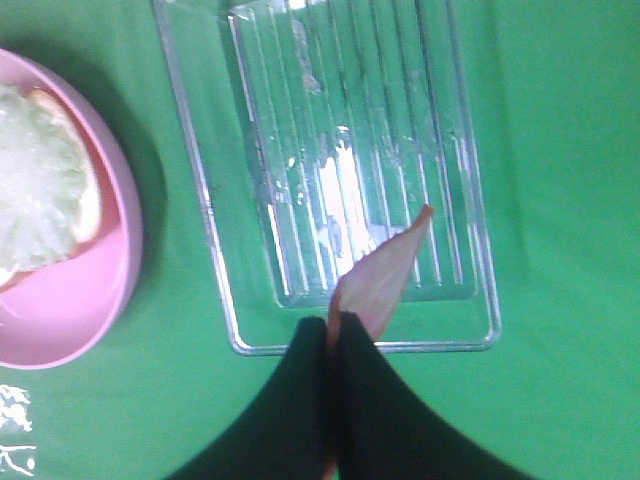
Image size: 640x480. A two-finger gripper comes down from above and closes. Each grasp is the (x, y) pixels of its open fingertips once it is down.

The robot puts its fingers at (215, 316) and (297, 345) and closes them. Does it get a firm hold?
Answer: Yes

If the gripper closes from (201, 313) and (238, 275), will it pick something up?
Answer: No

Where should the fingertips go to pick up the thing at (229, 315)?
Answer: [[228, 344], [256, 312]]

